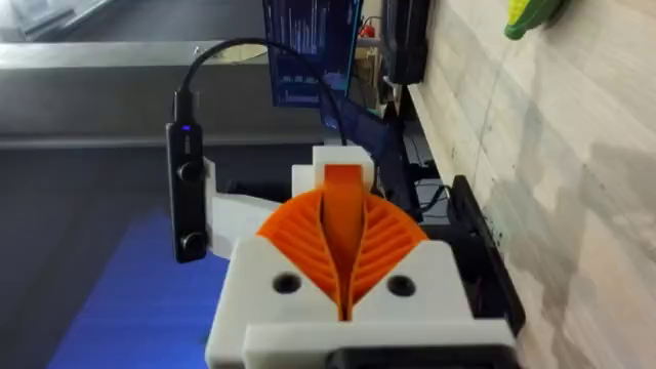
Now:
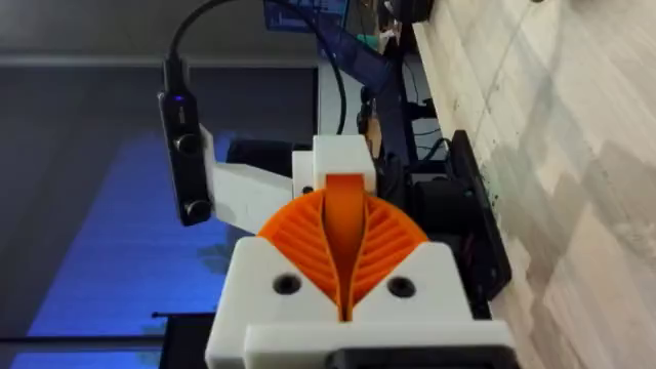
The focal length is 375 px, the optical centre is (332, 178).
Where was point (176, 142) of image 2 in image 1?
[179, 171]
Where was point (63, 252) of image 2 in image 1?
[57, 333]
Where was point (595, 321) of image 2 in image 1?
[618, 346]
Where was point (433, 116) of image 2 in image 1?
[434, 174]
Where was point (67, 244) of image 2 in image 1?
[63, 324]
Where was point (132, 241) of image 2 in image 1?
[131, 320]
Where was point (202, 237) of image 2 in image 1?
[204, 314]
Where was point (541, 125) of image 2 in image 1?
[535, 153]
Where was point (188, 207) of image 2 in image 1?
[183, 240]
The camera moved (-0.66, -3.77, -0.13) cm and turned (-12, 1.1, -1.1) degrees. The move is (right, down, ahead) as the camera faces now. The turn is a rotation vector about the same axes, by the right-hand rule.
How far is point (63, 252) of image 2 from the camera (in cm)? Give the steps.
Match in image 1: (57, 333)
Lens distortion: small
Corrected for the turn = (57, 333) rotated by (12, -1.1, 1.1) degrees = (61, 244)
Disparity in y = 244 − 252 = -8 px, too small to triangulate
Estimated depth ≈ 184.7 cm
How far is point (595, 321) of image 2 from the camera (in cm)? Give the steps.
Match in image 1: (618, 346)
Lens distortion: small
Corrected for the turn = (618, 346) rotated by (12, -1.1, 1.1) degrees = (586, 262)
Disparity in y = 262 − 321 = -59 px
Pixels from centre = 262 − 178 = 84 px
Depth = (focal length × move down − pixels from centre × move ahead) ÷ disparity = (375 × (-3.77) − 84 × (-0.13)) ÷ (-59) = (-1413.75 − (-10.92)) ÷ (-59) = -1402.83 ÷ (-59) = 23.8 cm
